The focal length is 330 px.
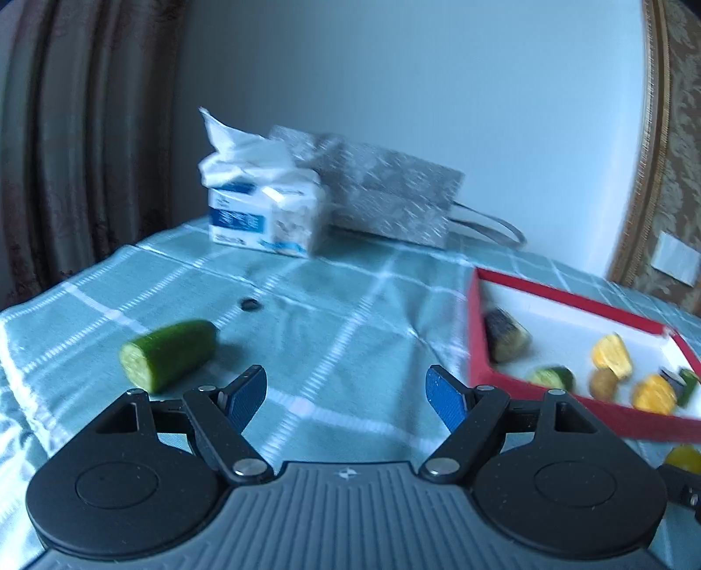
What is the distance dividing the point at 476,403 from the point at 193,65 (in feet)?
3.45

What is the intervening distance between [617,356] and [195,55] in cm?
112.5

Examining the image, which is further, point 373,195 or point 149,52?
point 149,52

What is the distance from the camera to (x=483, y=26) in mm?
506

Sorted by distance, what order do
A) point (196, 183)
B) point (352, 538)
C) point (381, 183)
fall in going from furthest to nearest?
1. point (196, 183)
2. point (381, 183)
3. point (352, 538)

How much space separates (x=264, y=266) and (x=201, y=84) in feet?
2.51

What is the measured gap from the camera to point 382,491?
0.177 ft

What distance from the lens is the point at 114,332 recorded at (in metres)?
0.20

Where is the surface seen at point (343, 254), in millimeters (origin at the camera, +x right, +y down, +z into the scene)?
(-4, -47, 397)

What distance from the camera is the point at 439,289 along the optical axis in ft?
1.13

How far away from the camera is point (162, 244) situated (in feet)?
1.16

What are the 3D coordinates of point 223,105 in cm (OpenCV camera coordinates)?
(-34.0, -51.3, 74.8)

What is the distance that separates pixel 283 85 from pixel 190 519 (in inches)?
34.10

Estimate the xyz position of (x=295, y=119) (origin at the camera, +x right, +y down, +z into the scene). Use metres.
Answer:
(-0.129, -0.426, 0.724)

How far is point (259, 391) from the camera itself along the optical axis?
0.12m

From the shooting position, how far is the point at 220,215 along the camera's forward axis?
35.9 cm

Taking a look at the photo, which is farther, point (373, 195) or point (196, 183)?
point (196, 183)

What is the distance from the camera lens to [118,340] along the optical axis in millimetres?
197

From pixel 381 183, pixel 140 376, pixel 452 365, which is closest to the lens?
pixel 140 376

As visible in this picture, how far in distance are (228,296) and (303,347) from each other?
9.1cm

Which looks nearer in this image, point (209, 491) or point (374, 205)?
point (209, 491)

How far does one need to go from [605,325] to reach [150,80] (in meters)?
1.16

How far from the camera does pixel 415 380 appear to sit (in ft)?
0.70
